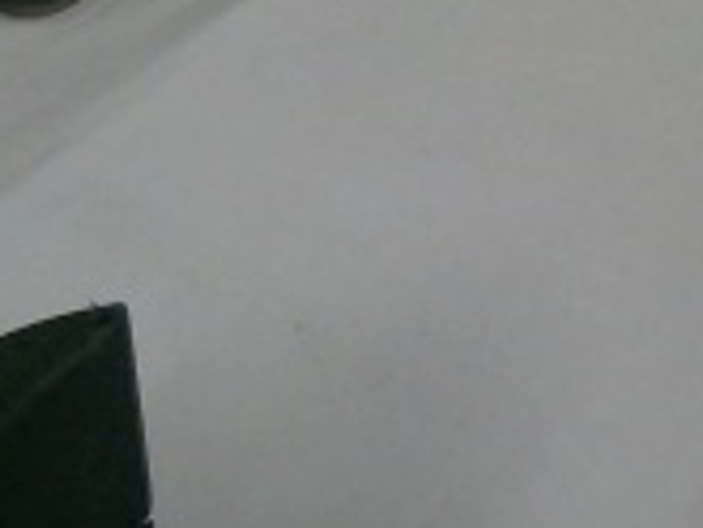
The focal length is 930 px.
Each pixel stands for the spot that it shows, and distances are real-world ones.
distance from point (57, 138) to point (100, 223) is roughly 0.027 m
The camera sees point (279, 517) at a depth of 0.143 m.
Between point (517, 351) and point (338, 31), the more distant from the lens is point (338, 31).
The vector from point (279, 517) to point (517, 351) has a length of 0.050 m.
